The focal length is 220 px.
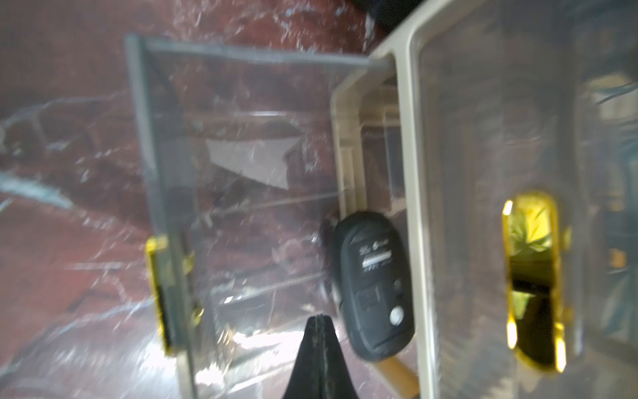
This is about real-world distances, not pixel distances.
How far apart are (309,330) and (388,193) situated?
0.159 metres

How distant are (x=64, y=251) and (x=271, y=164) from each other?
124 mm

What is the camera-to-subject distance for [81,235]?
0.125 metres

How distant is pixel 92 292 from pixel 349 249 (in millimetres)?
152

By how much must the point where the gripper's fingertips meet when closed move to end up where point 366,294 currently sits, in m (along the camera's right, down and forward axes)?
(0.032, 0.009, 0.054)

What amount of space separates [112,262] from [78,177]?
4.8cm

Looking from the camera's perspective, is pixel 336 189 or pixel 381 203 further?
pixel 381 203

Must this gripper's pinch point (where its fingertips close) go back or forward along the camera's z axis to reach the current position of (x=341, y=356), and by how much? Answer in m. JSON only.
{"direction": "back", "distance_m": 0.025}

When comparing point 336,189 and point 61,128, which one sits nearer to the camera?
point 61,128

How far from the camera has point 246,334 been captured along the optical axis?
6.36 inches

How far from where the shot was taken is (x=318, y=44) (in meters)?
0.183

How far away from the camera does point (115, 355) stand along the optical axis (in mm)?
131

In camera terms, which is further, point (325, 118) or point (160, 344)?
point (325, 118)

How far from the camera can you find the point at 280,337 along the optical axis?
17.2cm

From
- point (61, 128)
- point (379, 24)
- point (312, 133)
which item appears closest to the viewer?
point (61, 128)

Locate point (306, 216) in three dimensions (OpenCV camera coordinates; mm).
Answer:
(-10, 14, 181)

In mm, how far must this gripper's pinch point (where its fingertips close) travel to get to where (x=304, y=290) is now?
88

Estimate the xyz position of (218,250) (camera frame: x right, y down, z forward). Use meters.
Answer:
(-0.069, 0.033, 0.154)

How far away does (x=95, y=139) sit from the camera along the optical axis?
0.416 ft

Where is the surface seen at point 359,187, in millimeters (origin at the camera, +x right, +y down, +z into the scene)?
(37, -10, 201)

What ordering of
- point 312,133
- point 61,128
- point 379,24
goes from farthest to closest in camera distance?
1. point 379,24
2. point 312,133
3. point 61,128

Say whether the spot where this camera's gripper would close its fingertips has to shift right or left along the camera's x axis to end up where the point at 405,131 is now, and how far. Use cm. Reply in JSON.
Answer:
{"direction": "right", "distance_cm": 4.2}

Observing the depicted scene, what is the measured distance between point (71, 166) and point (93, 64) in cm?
5.6

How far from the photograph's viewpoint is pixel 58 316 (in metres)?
0.121

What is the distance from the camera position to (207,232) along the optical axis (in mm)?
151

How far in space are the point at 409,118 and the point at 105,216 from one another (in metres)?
0.174

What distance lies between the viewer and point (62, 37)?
12.1 cm
